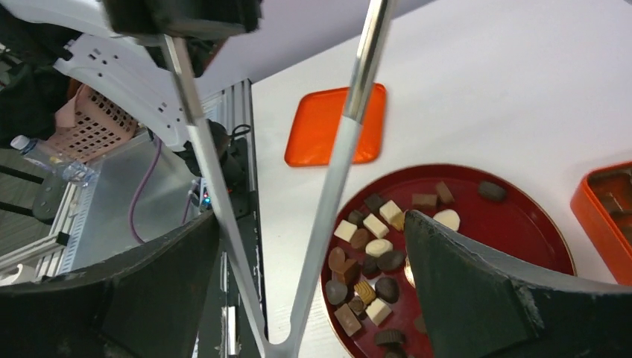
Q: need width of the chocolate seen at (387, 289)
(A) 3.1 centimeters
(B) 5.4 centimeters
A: (A) 3.1 centimeters
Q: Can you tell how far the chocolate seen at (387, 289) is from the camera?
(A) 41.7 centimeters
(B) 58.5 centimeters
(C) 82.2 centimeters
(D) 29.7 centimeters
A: (A) 41.7 centimeters
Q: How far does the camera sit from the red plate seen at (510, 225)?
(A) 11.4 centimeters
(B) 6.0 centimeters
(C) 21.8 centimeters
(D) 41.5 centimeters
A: (D) 41.5 centimeters
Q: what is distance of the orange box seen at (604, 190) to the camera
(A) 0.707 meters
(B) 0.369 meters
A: (B) 0.369 meters
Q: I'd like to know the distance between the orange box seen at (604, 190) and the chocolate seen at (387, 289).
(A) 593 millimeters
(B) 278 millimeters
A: (B) 278 millimeters
